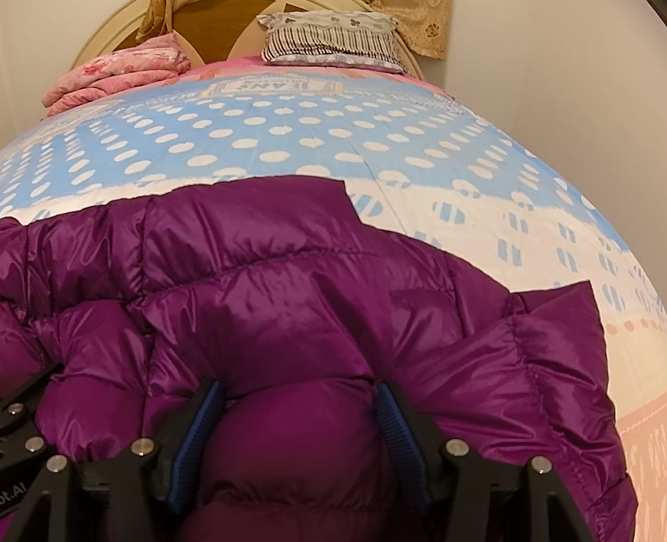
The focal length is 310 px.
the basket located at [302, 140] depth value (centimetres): Not in the image.
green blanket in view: No.
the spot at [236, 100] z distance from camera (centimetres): 46
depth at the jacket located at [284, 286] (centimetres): 10
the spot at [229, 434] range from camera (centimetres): 8
